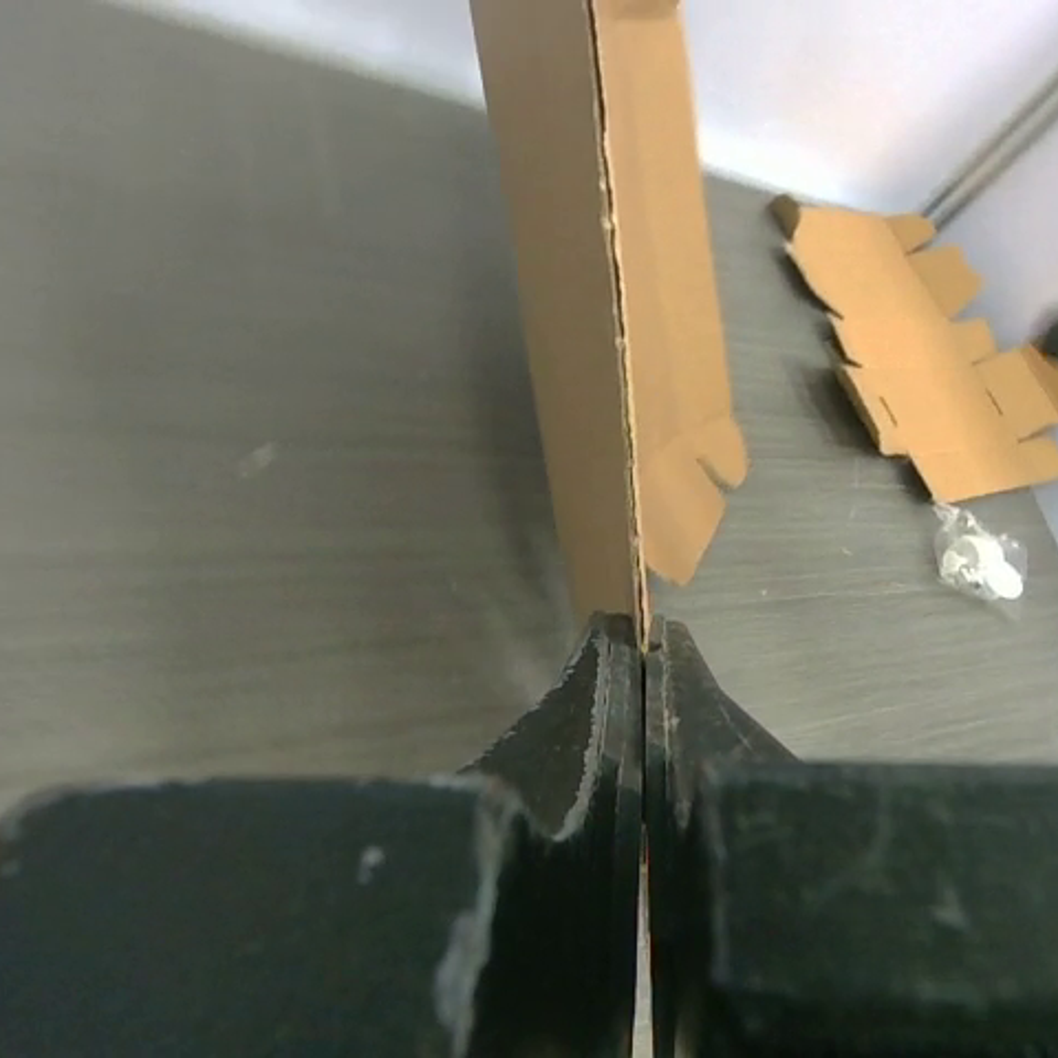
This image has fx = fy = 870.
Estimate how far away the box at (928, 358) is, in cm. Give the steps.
True span ≈ 37.0 cm
Edges: (771, 208), (1054, 479)
Apparent span = sqrt((1054 - 771)^2 + (479 - 208)^2) = 392 px
Distance = focal length * true span / apparent span = 870 * 37.0 / 392 = 82.1 cm
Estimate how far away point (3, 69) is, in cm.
46.0
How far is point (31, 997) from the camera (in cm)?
2.9
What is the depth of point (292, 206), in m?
0.52
